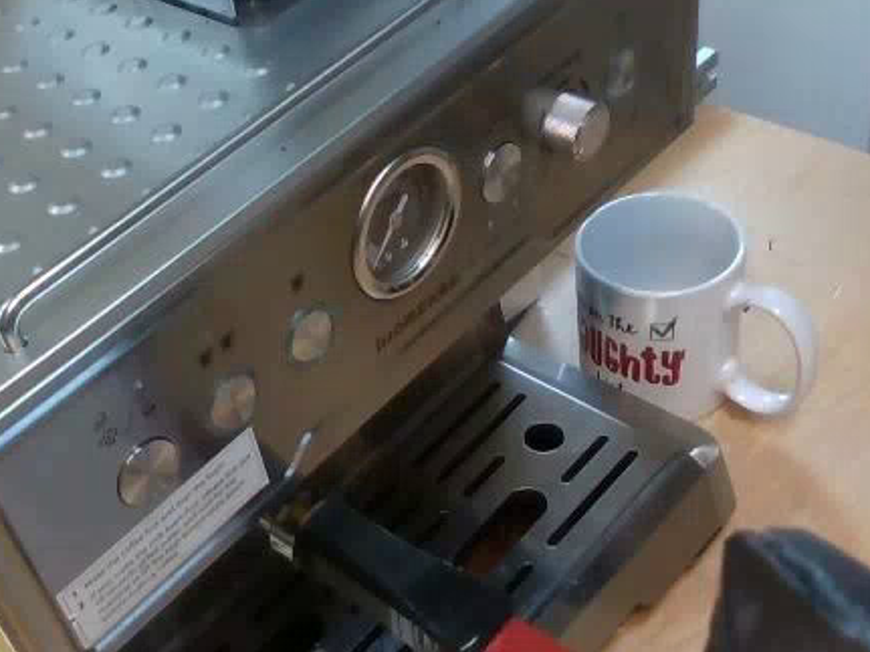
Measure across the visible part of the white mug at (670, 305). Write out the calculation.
True size ≈ 10.1 cm
Endpoints: (577, 309), (795, 301)
Size in pixels = √((795 - 577)² + (309 - 301)²) = 218 px
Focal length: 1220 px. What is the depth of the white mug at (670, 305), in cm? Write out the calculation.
Distance from the camera = focal length × true size / size in pixels = 1220 × 10.1 / 218 = 56.5 cm
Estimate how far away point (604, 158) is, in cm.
41.1
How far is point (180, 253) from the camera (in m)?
0.291
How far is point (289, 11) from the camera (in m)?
0.365
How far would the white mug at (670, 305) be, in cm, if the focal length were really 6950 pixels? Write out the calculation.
Distance from the camera = focal length × true size / size in pixels = 6950 × 10.1 / 218 = 322.0 cm
